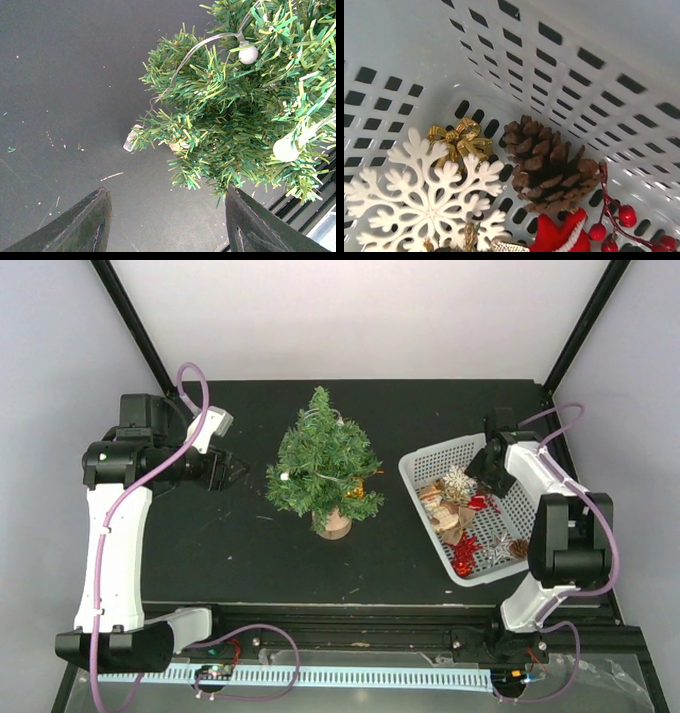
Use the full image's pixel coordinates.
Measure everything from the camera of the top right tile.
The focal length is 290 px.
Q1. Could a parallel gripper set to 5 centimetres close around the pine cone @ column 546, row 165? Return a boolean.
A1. True

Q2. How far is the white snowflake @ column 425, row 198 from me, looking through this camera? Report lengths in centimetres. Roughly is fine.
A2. 14

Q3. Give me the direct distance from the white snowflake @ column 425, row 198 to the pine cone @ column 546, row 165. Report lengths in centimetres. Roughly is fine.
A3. 6

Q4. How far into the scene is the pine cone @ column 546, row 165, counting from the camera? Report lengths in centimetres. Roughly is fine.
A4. 12

